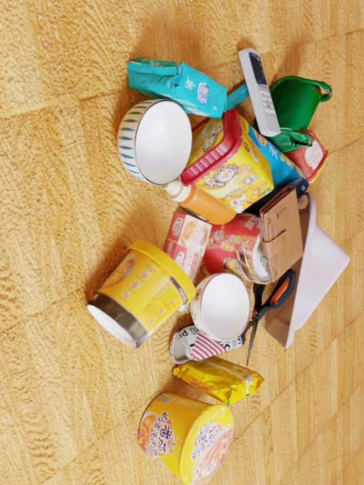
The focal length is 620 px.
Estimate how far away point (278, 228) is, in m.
1.01
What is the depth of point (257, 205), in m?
1.11
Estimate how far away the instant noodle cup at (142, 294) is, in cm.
87.5
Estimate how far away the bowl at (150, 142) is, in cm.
85.8
